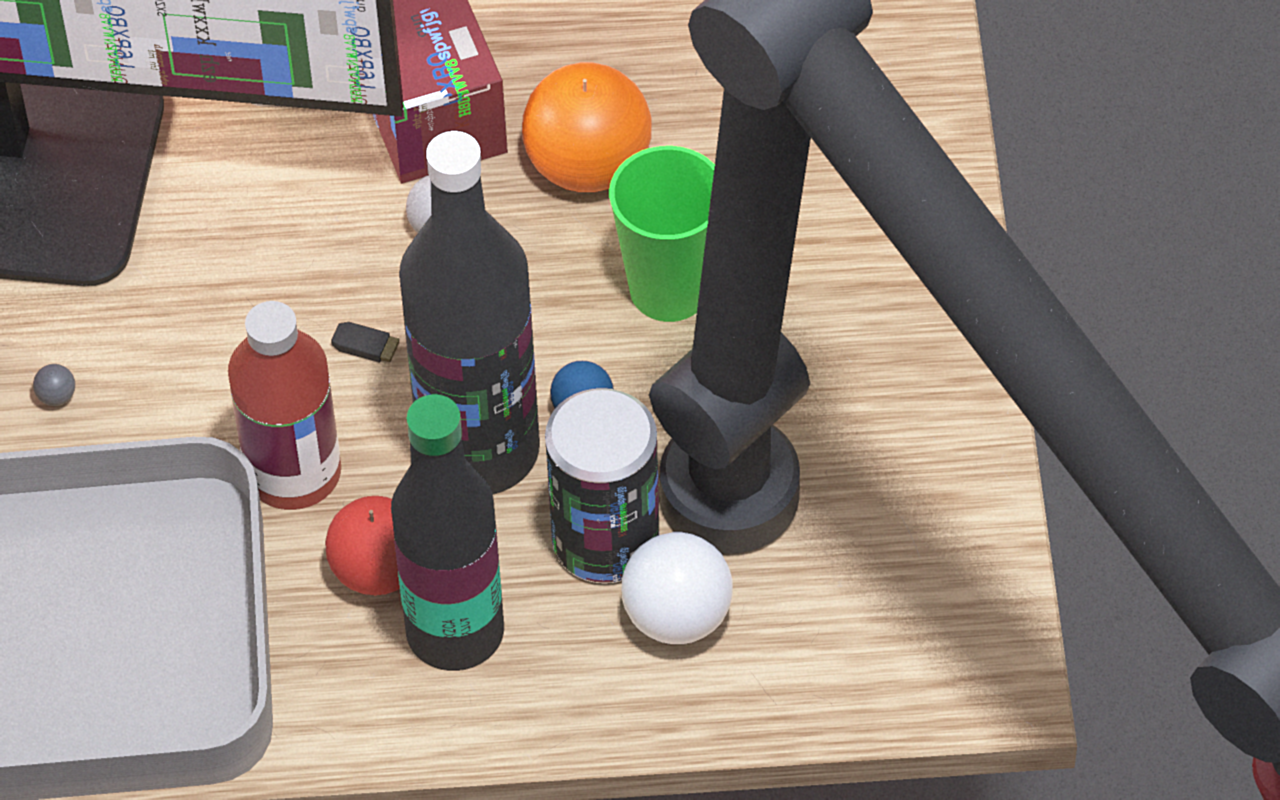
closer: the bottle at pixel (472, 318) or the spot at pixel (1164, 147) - The bottle at pixel (472, 318).
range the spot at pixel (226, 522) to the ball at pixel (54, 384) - 0.14 m.
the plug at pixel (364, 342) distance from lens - 2.76 m.
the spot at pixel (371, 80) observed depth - 2.72 m.
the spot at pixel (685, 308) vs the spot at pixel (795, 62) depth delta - 0.52 m.
